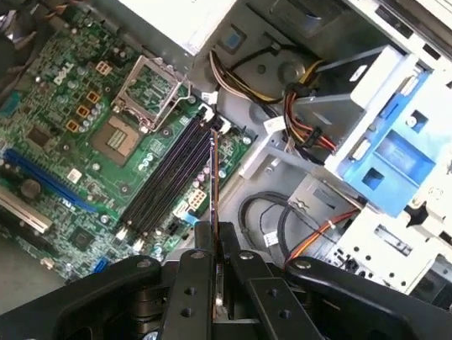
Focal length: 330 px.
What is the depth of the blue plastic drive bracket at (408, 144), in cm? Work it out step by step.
True size ~ 4.4 cm
Opposite edges: (375, 119), (434, 164)
Size in the image = sqrt((434 - 375)**2 + (164 - 119)**2) = 74 px
Distance = focal length * true size / size in the image = 330 * 4.4 / 74 = 19.6 cm
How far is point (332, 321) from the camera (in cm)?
9.7
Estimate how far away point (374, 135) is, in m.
0.20
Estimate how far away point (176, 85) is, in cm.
32.3
